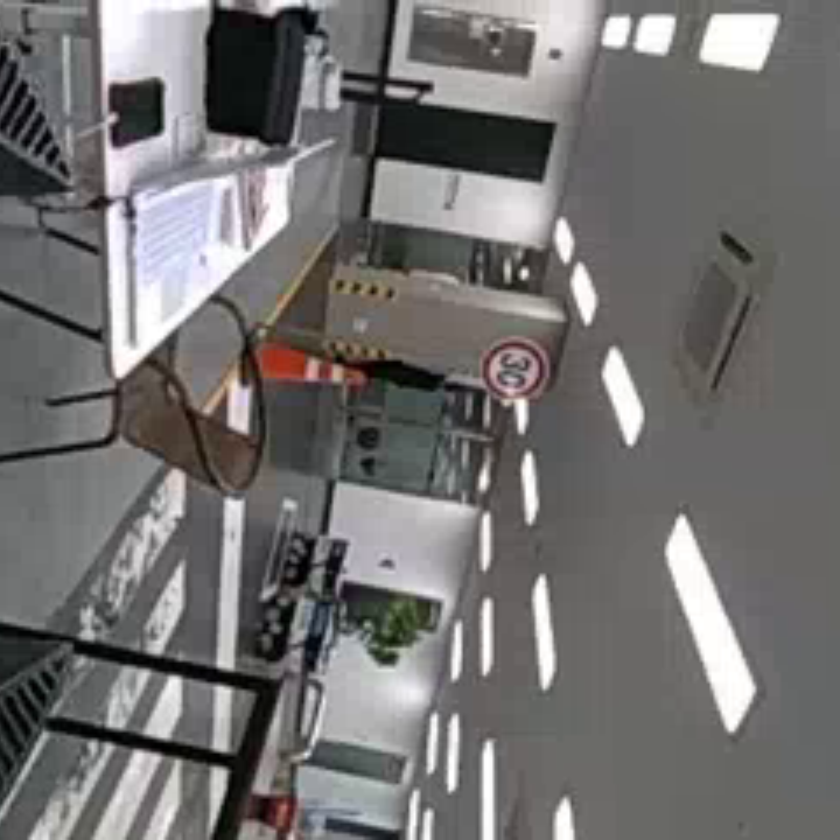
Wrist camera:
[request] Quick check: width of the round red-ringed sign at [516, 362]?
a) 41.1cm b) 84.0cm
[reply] a
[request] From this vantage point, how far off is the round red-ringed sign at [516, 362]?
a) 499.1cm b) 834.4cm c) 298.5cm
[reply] a
